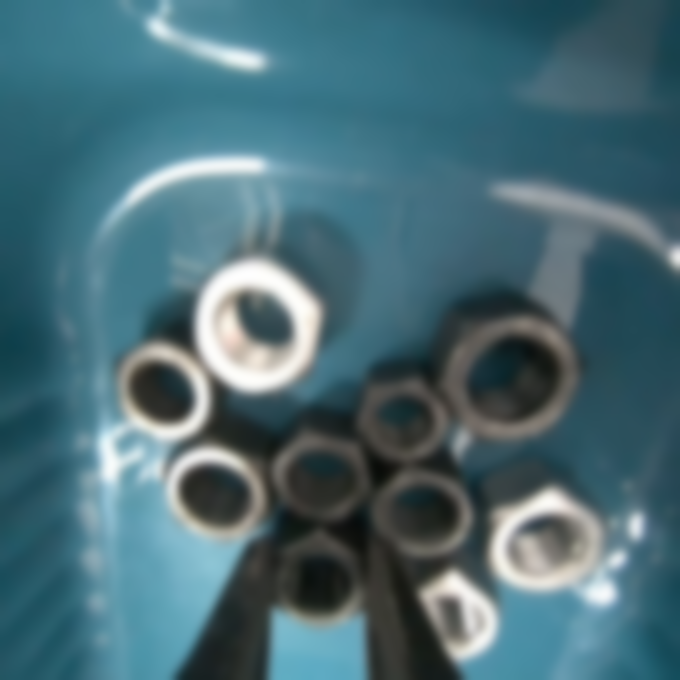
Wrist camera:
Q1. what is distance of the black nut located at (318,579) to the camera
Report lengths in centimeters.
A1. 9.0 centimetres.

